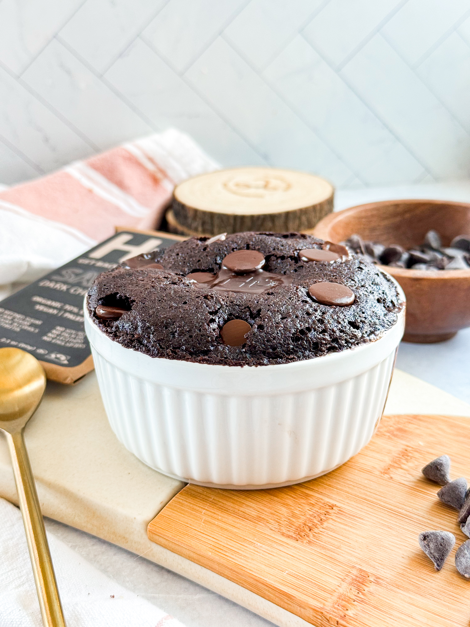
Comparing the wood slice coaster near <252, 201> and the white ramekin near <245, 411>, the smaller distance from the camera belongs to the white ramekin.
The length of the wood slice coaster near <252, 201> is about 9.1 centimetres.
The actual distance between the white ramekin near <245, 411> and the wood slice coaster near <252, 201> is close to 23.2 centimetres.
